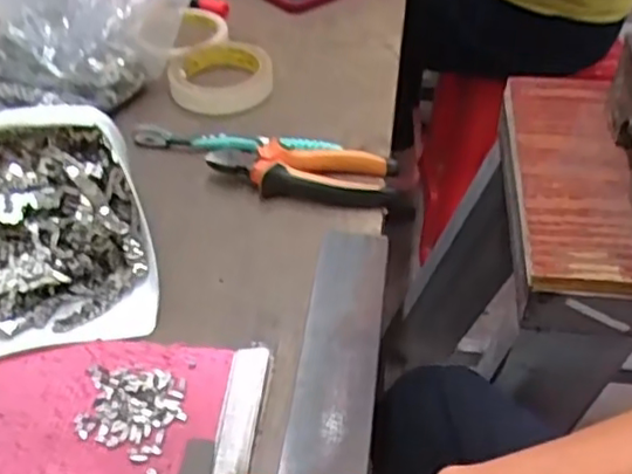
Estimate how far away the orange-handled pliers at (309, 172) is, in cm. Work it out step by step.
Opposite edges: (210, 166), (407, 191)
Physical size parallel to the image plane ≈ 16.1 cm
Size in the image = √((407 − 210)² + (191 − 166)²) = 199 px
Focal length ≈ 720 px
Distance from the camera = focal length × physical size / size in the image = 720 × 16.1 / 199 = 58.3 cm
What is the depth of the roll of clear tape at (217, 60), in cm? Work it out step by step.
Opposite edges: (167, 78), (273, 78)
Physical size parallel to the image plane ≈ 10.4 cm
Size in the image = 273 − 167 = 106 px
Distance from the camera = focal length × physical size / size in the image = 720 × 10.4 / 106 = 70.6 cm
